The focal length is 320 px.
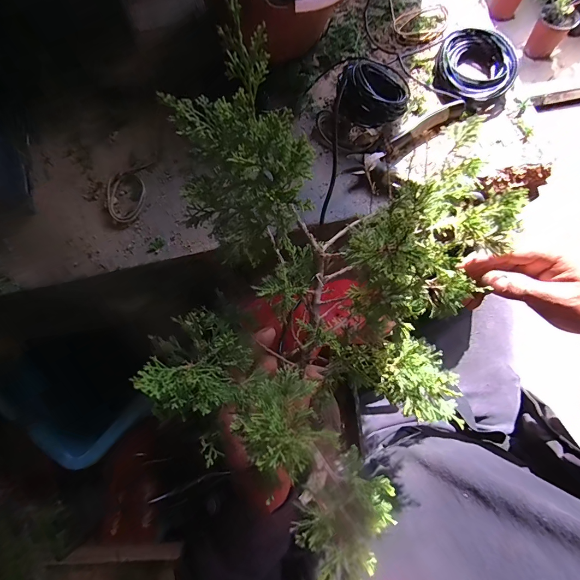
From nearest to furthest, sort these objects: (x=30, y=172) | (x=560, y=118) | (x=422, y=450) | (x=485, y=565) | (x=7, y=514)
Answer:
(x=485, y=565) < (x=422, y=450) < (x=30, y=172) < (x=7, y=514) < (x=560, y=118)

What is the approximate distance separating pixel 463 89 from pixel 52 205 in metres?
0.510

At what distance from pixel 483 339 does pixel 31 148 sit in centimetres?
66.2

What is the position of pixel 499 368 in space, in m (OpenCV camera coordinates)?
(0.308, 0.116, 0.472)

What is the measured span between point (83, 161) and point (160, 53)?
167mm

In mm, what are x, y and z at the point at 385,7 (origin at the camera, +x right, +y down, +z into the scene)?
(126, -372, 424)

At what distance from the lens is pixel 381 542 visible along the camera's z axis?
0.284 m

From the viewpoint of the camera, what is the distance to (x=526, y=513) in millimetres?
224

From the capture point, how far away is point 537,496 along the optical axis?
23.5 cm

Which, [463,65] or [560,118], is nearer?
[463,65]

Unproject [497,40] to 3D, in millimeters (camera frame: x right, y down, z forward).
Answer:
(248, -298, 384)

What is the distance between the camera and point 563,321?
11.32 inches

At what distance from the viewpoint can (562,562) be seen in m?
0.193

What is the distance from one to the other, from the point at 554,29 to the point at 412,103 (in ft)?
3.964

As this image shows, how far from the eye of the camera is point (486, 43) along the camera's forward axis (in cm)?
39.5

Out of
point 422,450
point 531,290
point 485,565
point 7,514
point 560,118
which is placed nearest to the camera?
point 485,565

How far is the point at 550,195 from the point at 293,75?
1252 millimetres

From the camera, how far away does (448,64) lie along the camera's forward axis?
0.386 meters

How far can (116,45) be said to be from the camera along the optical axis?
382 mm

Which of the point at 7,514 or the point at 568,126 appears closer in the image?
the point at 7,514

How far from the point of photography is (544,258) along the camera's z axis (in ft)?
0.920

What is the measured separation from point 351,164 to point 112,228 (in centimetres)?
28.4

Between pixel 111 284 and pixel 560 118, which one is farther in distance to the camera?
pixel 560 118
